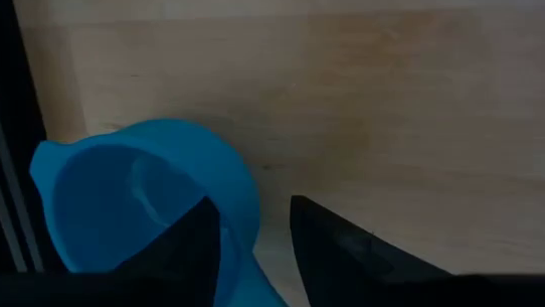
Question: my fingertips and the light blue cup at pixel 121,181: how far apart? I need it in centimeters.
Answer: 6.1

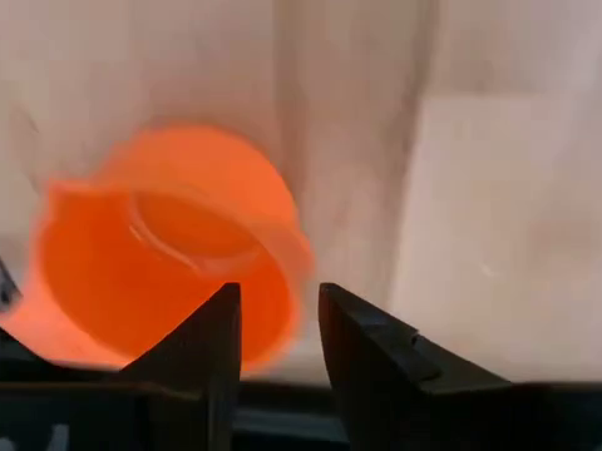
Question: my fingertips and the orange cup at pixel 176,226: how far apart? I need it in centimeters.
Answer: 7.3

